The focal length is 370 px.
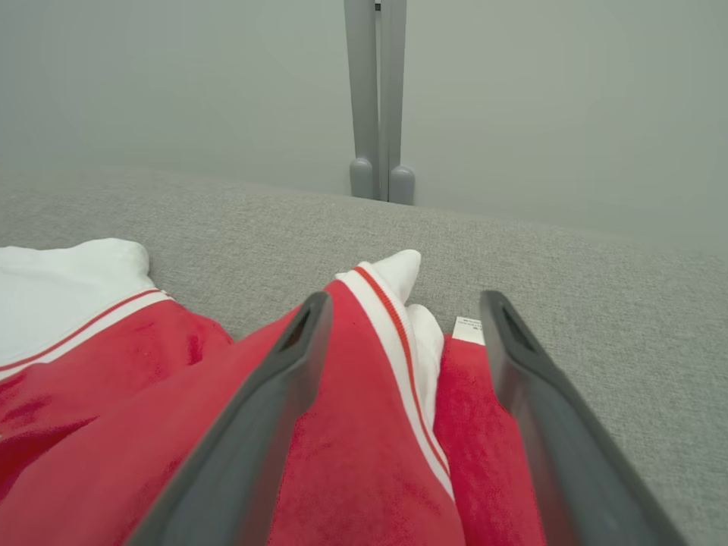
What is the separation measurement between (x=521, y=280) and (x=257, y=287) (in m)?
0.172

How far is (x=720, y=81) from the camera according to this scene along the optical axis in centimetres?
38.5

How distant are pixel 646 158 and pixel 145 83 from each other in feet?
2.509

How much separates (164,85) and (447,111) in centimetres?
45.4

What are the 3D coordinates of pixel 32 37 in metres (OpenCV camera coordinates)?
(-0.538, -0.382, 0.612)

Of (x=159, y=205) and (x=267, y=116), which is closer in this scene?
(x=159, y=205)

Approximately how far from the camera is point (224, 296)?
235 millimetres

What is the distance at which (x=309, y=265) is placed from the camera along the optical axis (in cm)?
25.4

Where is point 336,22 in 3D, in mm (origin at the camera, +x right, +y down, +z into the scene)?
(-35, -325, 481)

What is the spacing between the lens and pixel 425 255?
10.32 inches

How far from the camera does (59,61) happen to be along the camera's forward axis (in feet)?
2.073

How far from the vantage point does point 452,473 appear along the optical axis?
5.66 inches

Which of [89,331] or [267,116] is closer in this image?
[89,331]

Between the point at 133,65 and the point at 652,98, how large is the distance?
0.746 m

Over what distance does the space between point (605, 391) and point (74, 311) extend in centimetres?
29.1

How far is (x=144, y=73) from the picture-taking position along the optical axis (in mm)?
606

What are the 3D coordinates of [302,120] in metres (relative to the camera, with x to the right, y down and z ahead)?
(-0.094, -0.239, 0.592)

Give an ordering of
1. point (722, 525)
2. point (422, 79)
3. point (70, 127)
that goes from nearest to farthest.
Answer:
point (722, 525)
point (422, 79)
point (70, 127)

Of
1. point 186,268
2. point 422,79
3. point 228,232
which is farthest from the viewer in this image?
point 422,79

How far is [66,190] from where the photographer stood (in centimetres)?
33.9

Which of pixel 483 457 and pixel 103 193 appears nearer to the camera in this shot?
pixel 483 457

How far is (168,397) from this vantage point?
13.0 centimetres

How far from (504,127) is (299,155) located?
333 mm
